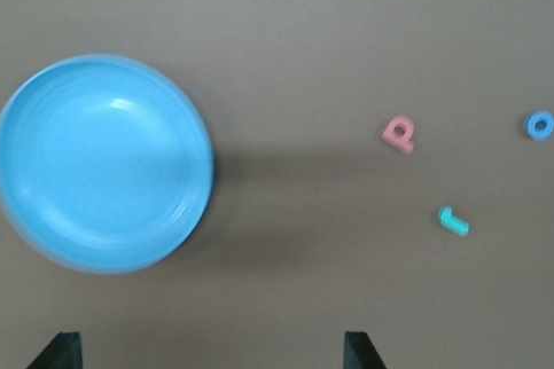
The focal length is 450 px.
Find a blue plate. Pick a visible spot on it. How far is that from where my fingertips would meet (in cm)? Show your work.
Where the fingertips would meet: at (214, 341), depth ≈ 16.4 cm
Blue plate: at (102, 156), depth ≈ 41.8 cm
Forward = object depth - fingertip depth = 41.8 - 16.4 = 25.4 cm
Right of the fingertips ≈ -12.1 cm
Down from the fingertips ≈ -7.8 cm
Total distance = √(forward² + right² + down²) = √(25.4² + (-12.1)² + (-7.8)²) = 29.2 cm
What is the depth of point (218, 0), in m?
0.39
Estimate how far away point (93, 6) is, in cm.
39.4
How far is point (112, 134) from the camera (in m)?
0.41
